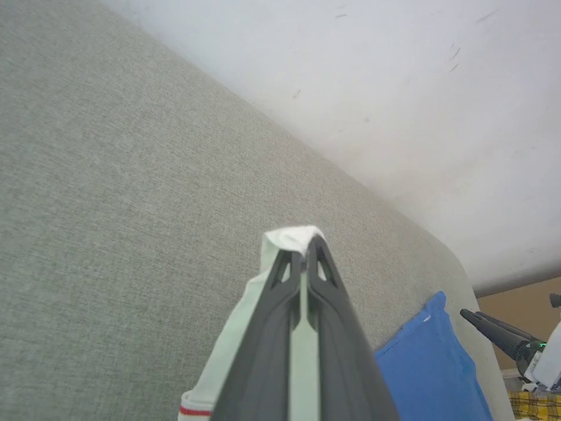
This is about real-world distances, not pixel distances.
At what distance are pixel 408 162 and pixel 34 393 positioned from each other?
0.608m

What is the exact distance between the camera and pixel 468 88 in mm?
432

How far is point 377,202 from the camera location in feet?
1.442

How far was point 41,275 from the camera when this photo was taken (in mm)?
150

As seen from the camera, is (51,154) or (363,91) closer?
(51,154)

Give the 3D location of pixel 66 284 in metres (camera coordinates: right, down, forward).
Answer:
(-0.107, 0.037, 0.154)

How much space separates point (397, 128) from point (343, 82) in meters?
0.139

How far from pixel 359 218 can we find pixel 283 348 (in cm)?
32.8

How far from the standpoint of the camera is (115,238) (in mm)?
179

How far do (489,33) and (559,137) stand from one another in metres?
0.285

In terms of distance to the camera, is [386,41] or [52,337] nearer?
[52,337]

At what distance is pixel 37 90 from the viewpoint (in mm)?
196

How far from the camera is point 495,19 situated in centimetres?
34.8

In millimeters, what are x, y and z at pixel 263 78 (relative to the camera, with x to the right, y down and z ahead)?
(-27, -214, 464)

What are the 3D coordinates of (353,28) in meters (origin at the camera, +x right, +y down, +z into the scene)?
(0.102, -0.257, 0.388)

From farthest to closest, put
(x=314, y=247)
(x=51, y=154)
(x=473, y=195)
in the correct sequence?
(x=473, y=195), (x=51, y=154), (x=314, y=247)

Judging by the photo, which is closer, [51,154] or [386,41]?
[51,154]

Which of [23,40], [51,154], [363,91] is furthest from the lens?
[363,91]

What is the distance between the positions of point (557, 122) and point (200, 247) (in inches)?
25.06

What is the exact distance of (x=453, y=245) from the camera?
814 millimetres

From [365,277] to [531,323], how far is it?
2.781 feet

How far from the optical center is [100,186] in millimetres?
188

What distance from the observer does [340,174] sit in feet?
1.364
